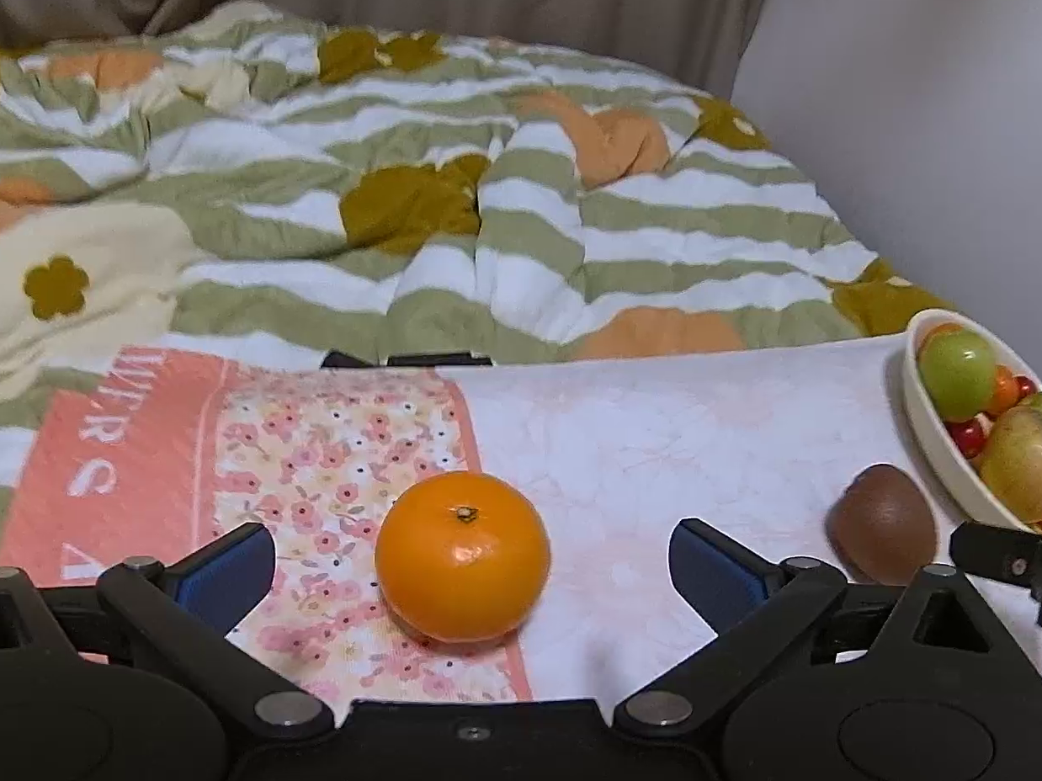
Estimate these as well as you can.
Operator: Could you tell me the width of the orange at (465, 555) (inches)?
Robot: 2.3in wide.
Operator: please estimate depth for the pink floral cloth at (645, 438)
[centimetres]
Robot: Approximately 28.6cm.
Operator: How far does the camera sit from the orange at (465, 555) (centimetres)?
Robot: Estimated at 18.8cm.
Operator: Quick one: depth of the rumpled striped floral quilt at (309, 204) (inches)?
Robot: It's about 25.1in away.
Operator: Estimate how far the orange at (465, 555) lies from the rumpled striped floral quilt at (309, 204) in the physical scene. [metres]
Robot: That's roughly 0.541m.
